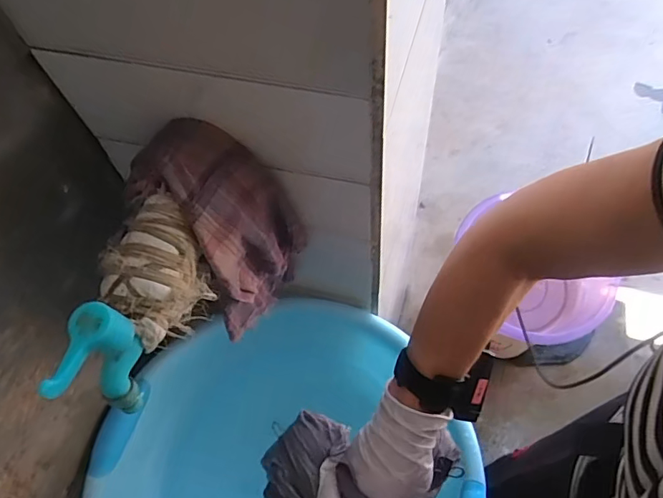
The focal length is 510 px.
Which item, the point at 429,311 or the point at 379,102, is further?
the point at 429,311

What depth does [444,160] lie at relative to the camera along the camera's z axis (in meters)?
1.572

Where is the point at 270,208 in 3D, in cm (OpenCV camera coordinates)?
(-5.5, -3.6, 46.5)

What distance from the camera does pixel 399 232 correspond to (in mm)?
1420

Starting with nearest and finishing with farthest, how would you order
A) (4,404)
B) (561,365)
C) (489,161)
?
1. (4,404)
2. (561,365)
3. (489,161)

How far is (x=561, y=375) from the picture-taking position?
1.244 m

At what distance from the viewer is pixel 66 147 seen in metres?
0.473

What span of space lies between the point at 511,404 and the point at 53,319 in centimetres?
106.7

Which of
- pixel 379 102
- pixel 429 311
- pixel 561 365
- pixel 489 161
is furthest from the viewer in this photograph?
pixel 489 161

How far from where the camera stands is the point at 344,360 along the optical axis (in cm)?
69.1

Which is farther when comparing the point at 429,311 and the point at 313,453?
the point at 313,453

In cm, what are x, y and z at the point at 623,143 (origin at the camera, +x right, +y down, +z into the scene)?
(95.4, -34.3, 162.4)

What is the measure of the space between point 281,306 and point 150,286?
0.296 metres

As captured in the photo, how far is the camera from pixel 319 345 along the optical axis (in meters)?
0.686

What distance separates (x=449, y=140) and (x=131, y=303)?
1.389 meters

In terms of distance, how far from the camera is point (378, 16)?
0.291 m

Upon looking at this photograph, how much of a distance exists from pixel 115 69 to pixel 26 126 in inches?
3.84

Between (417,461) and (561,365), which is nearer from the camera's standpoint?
(417,461)

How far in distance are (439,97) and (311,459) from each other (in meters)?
1.403

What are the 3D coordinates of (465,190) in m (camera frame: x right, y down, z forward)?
(0.408, -0.177, 1.527)

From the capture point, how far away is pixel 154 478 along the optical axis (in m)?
0.613

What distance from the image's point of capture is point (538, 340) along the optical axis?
3.127ft

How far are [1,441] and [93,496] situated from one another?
0.482 feet
